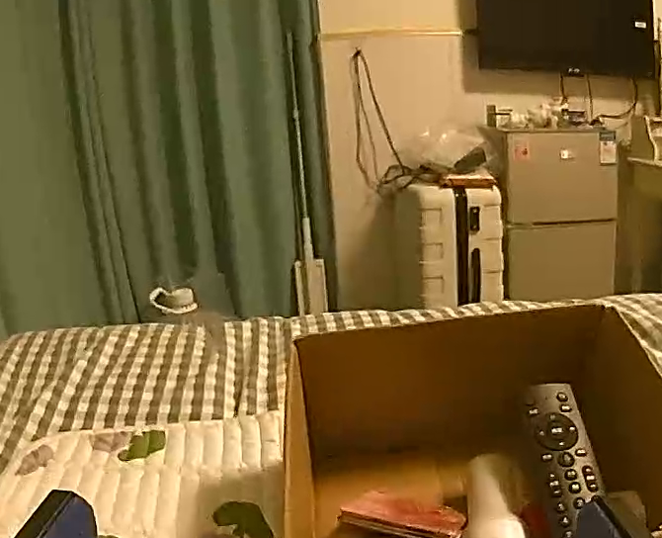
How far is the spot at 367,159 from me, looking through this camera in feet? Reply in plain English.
7.3ft.
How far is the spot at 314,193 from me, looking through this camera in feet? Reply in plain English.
7.5ft.
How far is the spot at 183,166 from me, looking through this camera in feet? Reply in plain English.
7.3ft.
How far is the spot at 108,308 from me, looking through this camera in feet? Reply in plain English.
7.5ft.
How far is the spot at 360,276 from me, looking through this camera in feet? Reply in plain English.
7.7ft.
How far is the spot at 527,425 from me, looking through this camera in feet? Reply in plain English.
1.2ft.
